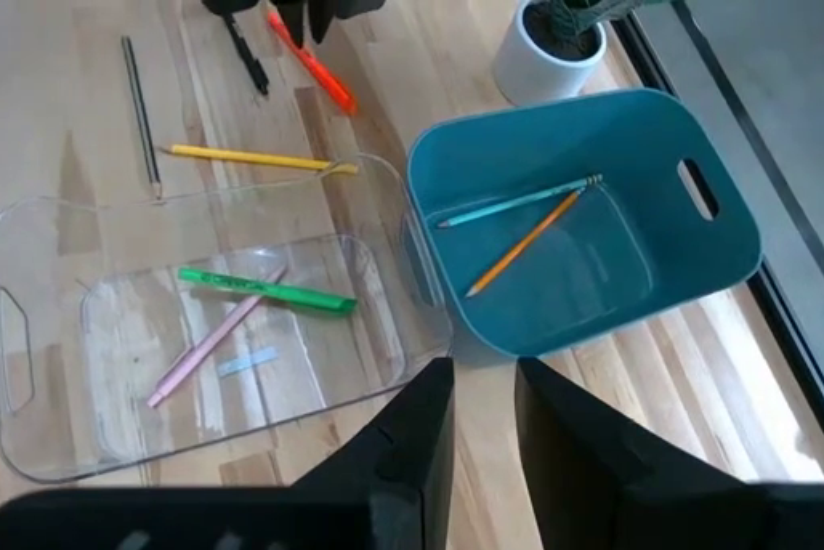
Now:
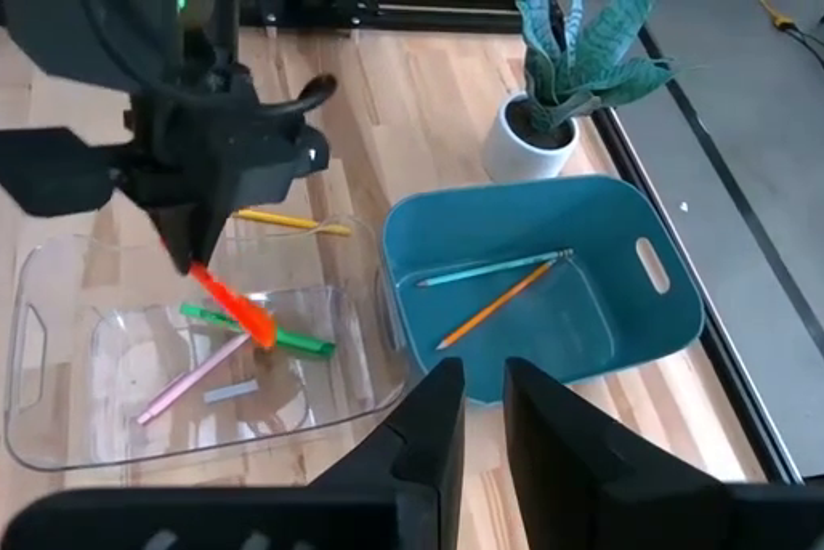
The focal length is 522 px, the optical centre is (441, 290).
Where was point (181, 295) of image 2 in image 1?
[176, 257]
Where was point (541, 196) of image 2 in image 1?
[574, 116]
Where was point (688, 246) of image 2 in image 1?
hidden
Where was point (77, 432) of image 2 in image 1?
[81, 421]
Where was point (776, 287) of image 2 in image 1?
[772, 197]
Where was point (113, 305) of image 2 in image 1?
[98, 274]
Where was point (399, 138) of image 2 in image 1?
[401, 56]
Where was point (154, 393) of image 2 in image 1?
[162, 371]
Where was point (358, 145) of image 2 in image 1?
[353, 65]
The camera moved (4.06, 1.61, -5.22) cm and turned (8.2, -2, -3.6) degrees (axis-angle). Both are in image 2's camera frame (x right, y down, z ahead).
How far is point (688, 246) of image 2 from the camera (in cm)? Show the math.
In image 1: hidden, so can't triangulate
Depth by eye: about 189.8 cm
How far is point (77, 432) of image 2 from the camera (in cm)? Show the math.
In image 1: (81, 421)
Lens distortion: small
Without the rotation = (81, 421) rotated by (-8.2, 2, 3.6) degrees = (82, 476)
Disparity in y = 476 - 432 = 44 px
Pixels from centre = 476 - 290 = 186 px
Depth = (focal length * move down - pixels from centre * move ahead) / disparity = (522 * 1.61 - 186 * (-5.22)) / 44 = (840.42 - (-970.92)) / 44 = 1811.34 / 44 = 41.2 cm
